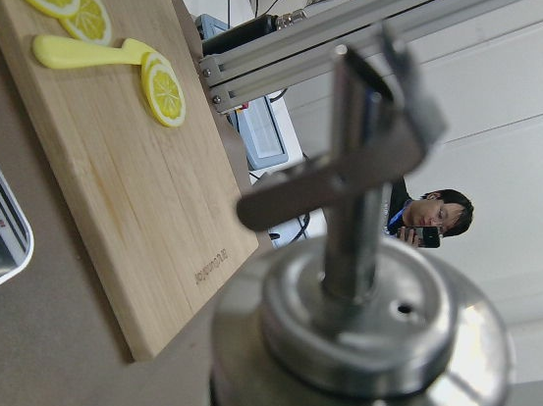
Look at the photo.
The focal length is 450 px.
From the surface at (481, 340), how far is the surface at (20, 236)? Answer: approx. 22.7 cm
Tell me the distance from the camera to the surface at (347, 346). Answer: approx. 12.1 cm
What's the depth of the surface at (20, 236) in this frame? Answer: approx. 24.5 cm
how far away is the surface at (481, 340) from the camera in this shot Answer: approx. 13.0 cm
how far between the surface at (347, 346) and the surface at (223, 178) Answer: approx. 39.0 cm
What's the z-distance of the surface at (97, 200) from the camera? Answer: approx. 31.3 cm
